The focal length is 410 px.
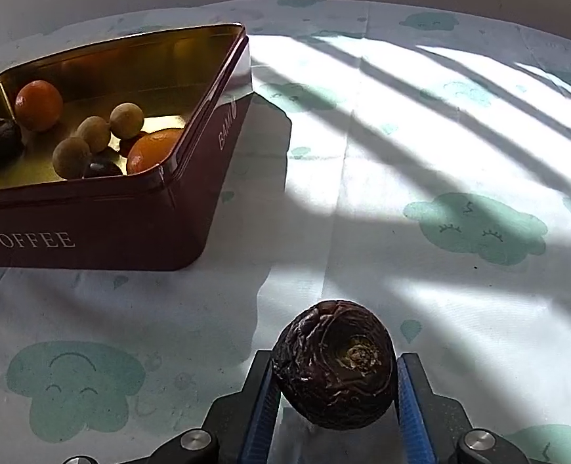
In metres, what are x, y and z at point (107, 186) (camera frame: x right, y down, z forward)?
(-0.067, -0.017, 0.140)

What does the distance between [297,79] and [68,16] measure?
2.152ft

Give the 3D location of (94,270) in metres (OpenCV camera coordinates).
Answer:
(-0.091, 0.016, 0.175)

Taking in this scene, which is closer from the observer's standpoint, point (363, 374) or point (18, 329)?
point (363, 374)

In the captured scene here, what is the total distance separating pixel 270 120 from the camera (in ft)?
0.825

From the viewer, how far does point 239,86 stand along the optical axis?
0.234 m

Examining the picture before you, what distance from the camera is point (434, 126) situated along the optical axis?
0.236 metres

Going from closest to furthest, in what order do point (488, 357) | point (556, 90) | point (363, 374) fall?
point (363, 374), point (488, 357), point (556, 90)

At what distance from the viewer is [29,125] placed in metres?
0.262

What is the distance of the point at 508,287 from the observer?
150 mm

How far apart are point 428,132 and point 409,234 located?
90 millimetres

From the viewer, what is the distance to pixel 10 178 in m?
0.241

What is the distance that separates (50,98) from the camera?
260 mm

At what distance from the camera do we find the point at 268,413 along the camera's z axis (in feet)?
0.324

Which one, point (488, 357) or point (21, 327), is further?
point (21, 327)

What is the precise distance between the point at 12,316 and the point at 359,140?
0.688ft

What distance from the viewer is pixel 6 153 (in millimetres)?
255

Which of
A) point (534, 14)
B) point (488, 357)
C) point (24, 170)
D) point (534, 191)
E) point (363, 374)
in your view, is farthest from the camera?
point (534, 14)

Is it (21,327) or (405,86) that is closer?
(21,327)

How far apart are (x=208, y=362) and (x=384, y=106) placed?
0.198 meters

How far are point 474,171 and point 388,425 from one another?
0.488ft

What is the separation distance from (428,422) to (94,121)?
0.802 feet

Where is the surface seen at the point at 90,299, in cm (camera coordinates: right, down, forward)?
(-8.8, 2.8, 16.4)
